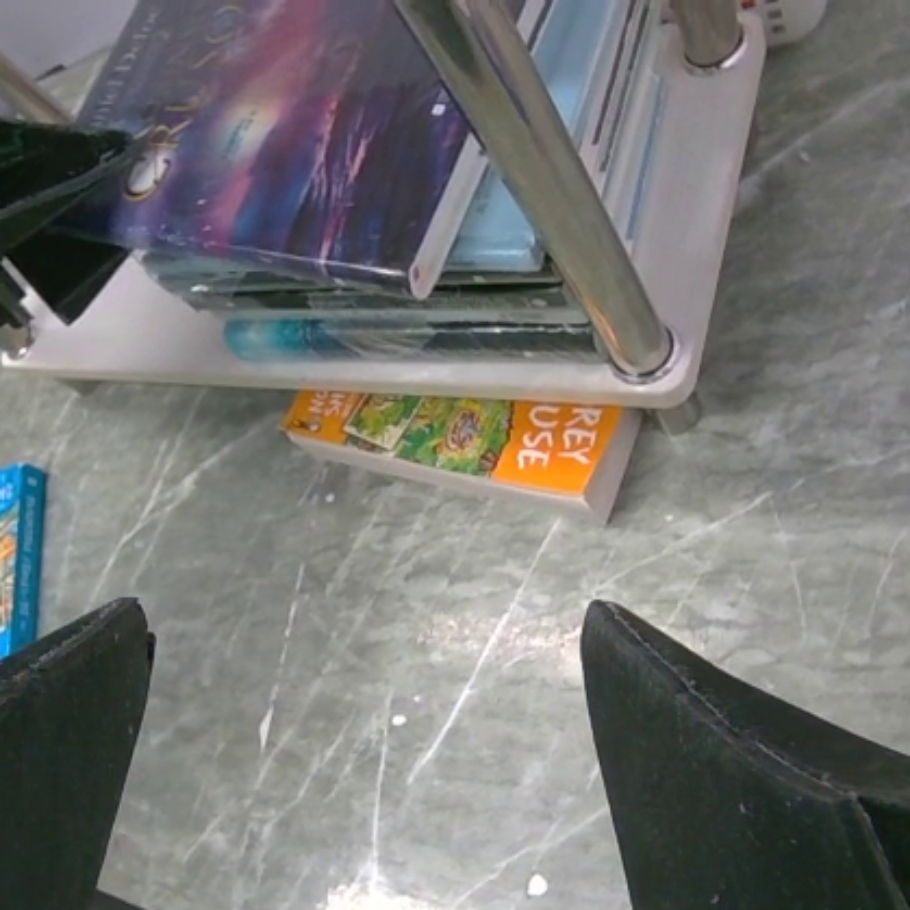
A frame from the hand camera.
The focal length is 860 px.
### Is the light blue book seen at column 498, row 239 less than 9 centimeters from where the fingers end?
No.

